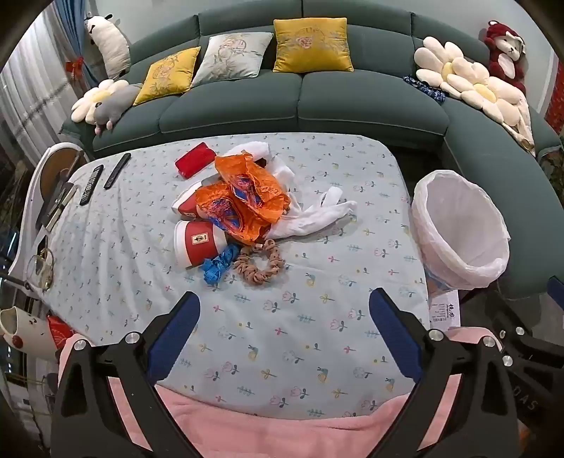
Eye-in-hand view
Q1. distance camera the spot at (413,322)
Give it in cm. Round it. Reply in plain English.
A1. The estimated depth of the spot at (413,322) from the camera is 8 centimetres.

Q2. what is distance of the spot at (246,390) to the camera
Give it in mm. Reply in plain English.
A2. Relative to the camera, the spot at (246,390) sits at a depth of 226 millimetres.

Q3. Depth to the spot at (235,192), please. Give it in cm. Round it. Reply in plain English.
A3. The z-distance from the camera to the spot at (235,192) is 34 centimetres.

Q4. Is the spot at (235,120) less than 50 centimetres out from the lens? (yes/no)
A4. No.

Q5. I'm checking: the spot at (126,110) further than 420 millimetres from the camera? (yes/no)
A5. Yes.

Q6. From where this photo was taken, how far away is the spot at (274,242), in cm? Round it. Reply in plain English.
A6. The distance from the camera to the spot at (274,242) is 33 centimetres.

